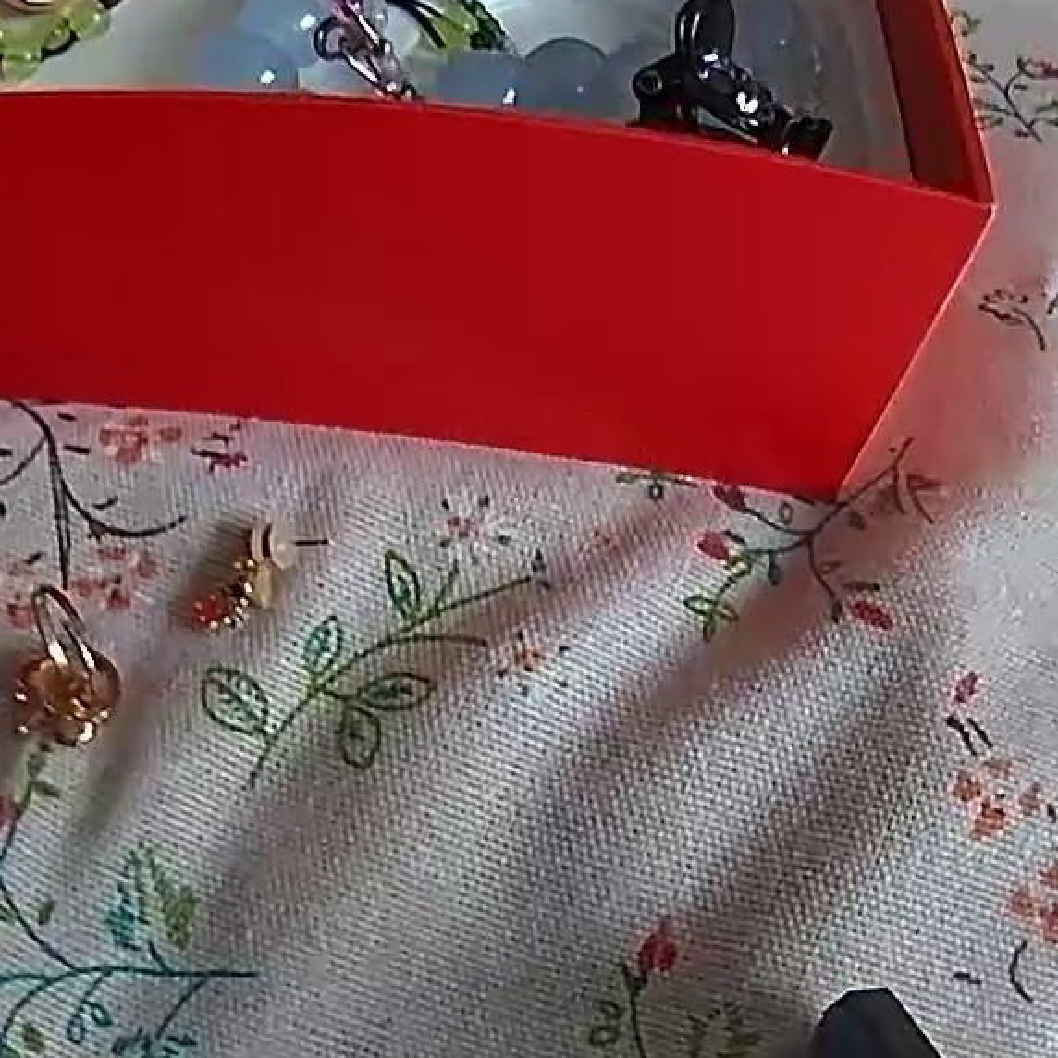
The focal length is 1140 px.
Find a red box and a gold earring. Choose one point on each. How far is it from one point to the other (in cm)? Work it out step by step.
Red box: pixel (613, 295), depth ≈ 12.0 cm
Gold earring: pixel (69, 687), depth ≈ 14.1 cm
Gap in the image plane ≈ 7.9 cm
Depth gap = 14.1 - 12.0 = 2.1 cm
Total distance = √(gap in the image plane² + depth gap²) = √(7.9² + 2.1²) = 8.2 cm
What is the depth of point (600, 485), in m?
0.15
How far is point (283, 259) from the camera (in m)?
0.12
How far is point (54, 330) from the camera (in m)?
0.14
